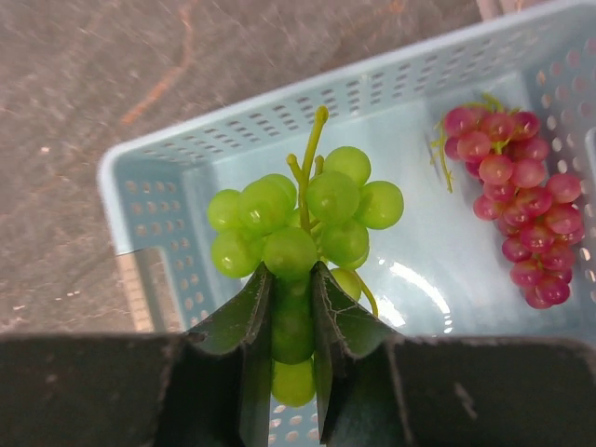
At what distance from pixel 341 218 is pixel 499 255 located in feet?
0.610

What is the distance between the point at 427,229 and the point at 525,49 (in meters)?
0.127

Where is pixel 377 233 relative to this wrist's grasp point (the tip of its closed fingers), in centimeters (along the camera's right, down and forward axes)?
(6.2, -1.0, 12.5)

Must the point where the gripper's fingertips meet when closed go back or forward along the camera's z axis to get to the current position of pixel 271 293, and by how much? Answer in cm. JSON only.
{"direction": "back", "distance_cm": 3.8}

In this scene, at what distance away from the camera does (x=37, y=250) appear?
33.2cm

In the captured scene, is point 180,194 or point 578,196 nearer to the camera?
point 578,196

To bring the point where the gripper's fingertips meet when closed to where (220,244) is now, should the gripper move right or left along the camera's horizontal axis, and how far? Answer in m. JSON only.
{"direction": "left", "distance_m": 0.026}

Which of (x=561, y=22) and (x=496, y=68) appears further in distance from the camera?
(x=496, y=68)

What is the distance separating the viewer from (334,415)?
0.063 m

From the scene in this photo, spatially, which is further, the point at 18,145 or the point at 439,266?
the point at 18,145

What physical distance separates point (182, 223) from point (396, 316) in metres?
0.179

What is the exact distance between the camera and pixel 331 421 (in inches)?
2.62

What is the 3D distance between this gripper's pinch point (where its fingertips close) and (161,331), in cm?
12.7

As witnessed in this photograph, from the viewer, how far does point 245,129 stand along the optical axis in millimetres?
236

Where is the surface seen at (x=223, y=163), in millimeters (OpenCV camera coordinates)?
(-60, -49, 292)

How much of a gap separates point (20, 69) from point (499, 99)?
40.0 cm

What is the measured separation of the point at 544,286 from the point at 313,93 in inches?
7.51

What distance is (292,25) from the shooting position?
0.913 ft

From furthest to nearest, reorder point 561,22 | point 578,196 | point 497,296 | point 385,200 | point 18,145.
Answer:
1. point 18,145
2. point 497,296
3. point 578,196
4. point 561,22
5. point 385,200

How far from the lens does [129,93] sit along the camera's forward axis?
305mm

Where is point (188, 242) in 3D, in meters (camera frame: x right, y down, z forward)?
(-0.085, 0.014, 0.283)

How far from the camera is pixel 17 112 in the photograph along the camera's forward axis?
1.069 ft

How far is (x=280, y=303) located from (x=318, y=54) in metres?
0.221

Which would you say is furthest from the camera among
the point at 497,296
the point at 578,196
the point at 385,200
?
the point at 497,296

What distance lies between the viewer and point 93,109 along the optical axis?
31.2 centimetres

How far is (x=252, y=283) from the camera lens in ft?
0.383

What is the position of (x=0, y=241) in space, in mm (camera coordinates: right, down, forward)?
(-279, 16, 338)
